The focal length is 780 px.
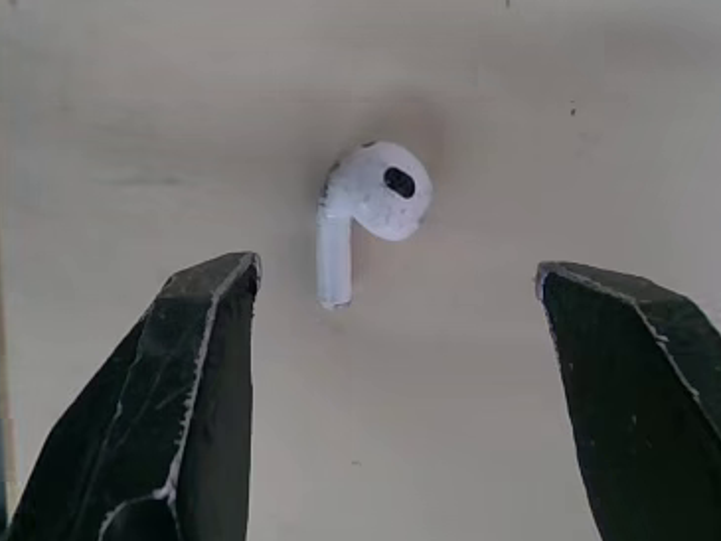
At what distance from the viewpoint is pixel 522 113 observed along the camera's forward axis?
0.387ft

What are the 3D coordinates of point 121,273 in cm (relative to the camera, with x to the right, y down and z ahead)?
(-3.9, 0.0, 12.5)

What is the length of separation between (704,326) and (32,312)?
101 mm

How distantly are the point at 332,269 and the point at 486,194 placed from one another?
1.07 inches

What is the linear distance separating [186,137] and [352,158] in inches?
1.02

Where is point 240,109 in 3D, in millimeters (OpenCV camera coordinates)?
(-18, -25, 116)

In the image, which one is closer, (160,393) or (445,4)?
(160,393)

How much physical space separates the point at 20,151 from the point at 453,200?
6.8 cm

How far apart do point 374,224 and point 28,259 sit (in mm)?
56

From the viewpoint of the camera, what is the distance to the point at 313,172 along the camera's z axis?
12.0cm

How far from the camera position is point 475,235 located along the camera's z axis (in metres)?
0.124

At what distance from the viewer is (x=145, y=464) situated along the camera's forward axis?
63 millimetres

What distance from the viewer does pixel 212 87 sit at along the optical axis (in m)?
0.115

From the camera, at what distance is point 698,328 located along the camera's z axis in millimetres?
75

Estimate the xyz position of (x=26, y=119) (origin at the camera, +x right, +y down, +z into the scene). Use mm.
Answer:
(-51, -23, 116)

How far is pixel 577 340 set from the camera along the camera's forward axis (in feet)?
0.314

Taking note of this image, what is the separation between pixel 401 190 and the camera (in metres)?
0.121

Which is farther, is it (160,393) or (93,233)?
(93,233)

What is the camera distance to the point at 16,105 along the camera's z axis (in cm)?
11.5
